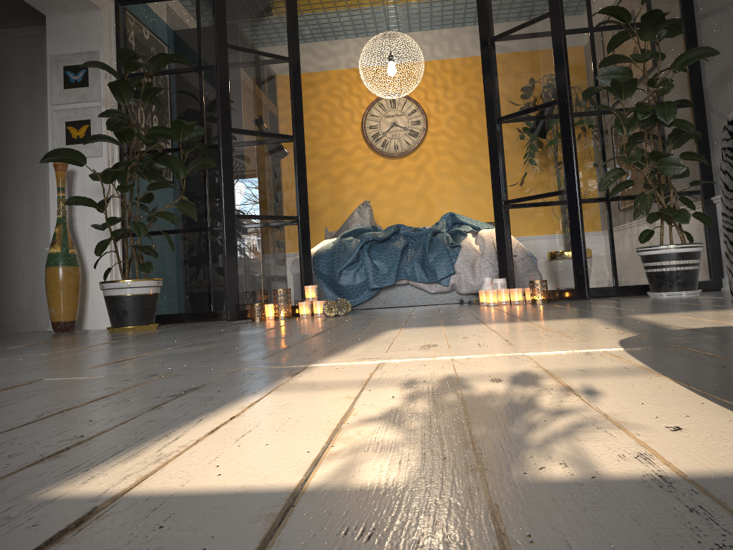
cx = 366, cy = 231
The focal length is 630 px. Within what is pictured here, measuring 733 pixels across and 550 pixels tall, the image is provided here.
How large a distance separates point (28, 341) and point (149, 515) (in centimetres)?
319

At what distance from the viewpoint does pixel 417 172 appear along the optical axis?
22.9ft

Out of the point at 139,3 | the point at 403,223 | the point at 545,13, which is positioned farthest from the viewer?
the point at 403,223

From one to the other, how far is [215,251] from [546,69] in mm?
2485

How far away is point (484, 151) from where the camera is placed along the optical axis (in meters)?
6.91

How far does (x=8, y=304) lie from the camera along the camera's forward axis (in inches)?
186

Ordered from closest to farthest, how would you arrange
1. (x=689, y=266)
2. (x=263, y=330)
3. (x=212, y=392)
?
(x=212, y=392)
(x=263, y=330)
(x=689, y=266)

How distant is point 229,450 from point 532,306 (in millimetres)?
3065

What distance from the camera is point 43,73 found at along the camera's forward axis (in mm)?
4853

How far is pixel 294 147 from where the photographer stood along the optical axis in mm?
4333

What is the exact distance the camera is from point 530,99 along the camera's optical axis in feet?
13.2

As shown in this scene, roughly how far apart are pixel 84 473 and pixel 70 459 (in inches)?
3.1

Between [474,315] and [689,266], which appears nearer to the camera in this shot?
[474,315]

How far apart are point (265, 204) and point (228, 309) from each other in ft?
2.39

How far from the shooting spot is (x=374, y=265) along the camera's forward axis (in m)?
4.64

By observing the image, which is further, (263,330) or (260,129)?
(260,129)

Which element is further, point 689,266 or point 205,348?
point 689,266

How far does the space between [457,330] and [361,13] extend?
5.11m

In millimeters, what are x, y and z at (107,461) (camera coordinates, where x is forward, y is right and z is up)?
(671, -275, -243)

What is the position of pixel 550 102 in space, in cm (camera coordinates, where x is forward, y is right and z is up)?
(389, 113, 80)

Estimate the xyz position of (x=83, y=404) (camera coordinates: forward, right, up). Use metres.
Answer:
(1.07, -0.48, -0.29)

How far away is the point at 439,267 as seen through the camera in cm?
456

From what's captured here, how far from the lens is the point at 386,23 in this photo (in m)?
6.84
